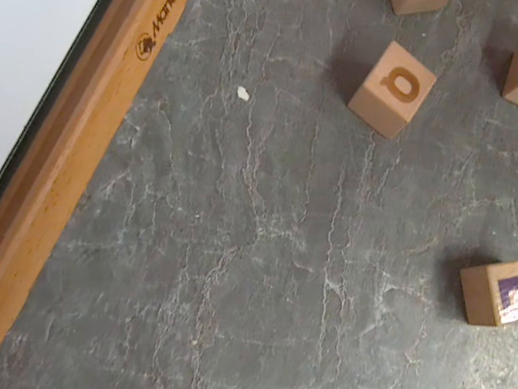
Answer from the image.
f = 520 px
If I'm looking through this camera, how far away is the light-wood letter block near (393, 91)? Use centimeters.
26.4
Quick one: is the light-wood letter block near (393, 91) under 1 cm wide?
nope
